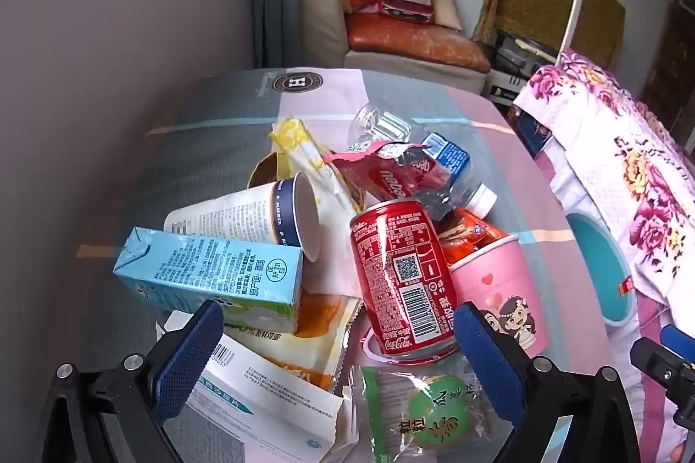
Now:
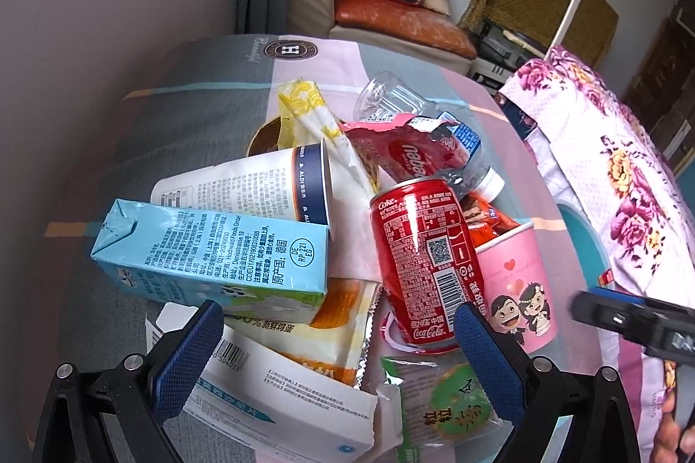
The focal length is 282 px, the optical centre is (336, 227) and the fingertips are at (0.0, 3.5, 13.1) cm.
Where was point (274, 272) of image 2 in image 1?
[252, 285]
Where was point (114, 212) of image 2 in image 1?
[133, 237]
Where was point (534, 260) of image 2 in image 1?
[515, 274]
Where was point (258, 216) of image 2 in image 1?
[245, 241]
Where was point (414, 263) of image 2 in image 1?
[381, 279]
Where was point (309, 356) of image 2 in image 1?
[291, 361]
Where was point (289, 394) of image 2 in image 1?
[264, 389]
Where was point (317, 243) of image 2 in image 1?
[290, 262]
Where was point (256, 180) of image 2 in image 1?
[243, 211]
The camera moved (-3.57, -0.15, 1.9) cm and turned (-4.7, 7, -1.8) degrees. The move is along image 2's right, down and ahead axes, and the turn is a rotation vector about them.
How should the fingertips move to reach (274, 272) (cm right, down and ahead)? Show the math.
In image 1: (252, 285)
Lens distortion: small
With the camera's turn undone = (252, 285) rotated by (4.7, -7, 1.8) degrees = (213, 260)
Shift in x = 213 - 274 = -61 px
Pixels from centre = 213 - 336 = -123 px
Depth = (focal length × move right - pixels from centre × move ahead) / shift = (282 × (-3.57) - (-123) × 1.9) / (-61) = (-1006.74 - (-233.7)) / (-61) = -773.04 / (-61) = 12.7 cm
Right of the camera = (x - centre x) × depth / focal length = (274 - 336) × 12.7 / 282 = -2.8 cm
Down from the camera = (y - centre y) × depth / focal length = (272 - 227) × 12.7 / 282 = 2.0 cm
From the fingertips = (right, down, depth) - fingertips = (-2.8, 2.0, 12.7) - (0.0, 3.5, 13.1) = (-2.8, -1.5, -0.4) cm
Is that point where the fingertips would close? maybe
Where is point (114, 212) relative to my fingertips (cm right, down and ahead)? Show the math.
In image 1: (133, 237)
Lens distortion: too large to triangulate
Depth by eye ≈ 11.9 cm
Right of the camera ≈ -12.1 cm
Down from the camera ≈ -0.8 cm
From the fingertips = (right, down, depth) - fingertips = (-12.1, -0.8, 11.9) - (0.0, 3.5, 13.1) = (-12.1, -4.3, -1.2) cm
Is that point where the fingertips would close? no
